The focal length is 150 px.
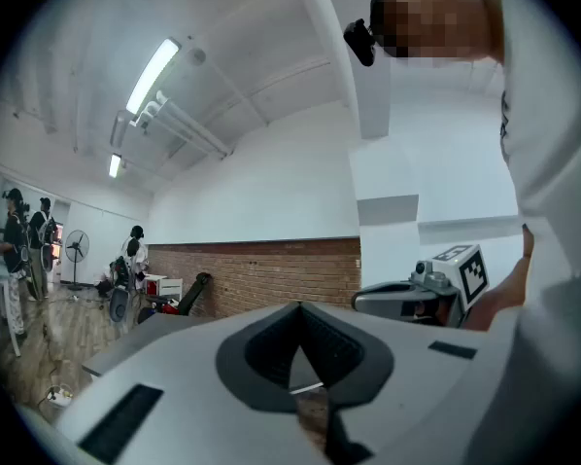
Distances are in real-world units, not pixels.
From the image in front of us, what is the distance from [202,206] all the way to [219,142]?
100.0cm

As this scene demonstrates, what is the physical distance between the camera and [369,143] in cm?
93.5

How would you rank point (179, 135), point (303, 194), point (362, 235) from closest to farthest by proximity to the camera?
1. point (362, 235)
2. point (303, 194)
3. point (179, 135)

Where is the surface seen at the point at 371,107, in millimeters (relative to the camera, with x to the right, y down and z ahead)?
(516, -807, 691)

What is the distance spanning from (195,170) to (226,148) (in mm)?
1108

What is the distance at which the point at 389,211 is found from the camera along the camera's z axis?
0.884 meters

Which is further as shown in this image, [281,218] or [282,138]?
[282,138]

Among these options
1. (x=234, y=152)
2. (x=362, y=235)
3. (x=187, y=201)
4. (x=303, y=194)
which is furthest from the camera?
(x=187, y=201)

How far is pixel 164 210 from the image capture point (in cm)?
299.4

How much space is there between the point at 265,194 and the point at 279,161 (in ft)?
1.342

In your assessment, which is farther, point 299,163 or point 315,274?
point 299,163

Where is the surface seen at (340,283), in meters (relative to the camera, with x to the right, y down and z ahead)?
(0.427, 0.441, 1.186)

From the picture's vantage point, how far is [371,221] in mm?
969

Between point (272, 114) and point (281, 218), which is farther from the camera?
point (272, 114)

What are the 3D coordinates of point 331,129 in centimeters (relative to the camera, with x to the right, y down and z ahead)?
(43.7, -110.7, 134.9)

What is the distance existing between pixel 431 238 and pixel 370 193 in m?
0.595

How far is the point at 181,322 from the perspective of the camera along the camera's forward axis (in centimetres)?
83.0

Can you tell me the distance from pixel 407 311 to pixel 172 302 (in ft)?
9.939

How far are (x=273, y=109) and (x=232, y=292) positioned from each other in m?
2.432

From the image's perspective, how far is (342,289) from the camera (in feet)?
3.835

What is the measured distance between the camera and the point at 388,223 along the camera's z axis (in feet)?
3.051

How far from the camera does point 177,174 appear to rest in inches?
120.08

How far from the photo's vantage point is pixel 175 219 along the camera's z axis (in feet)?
8.347
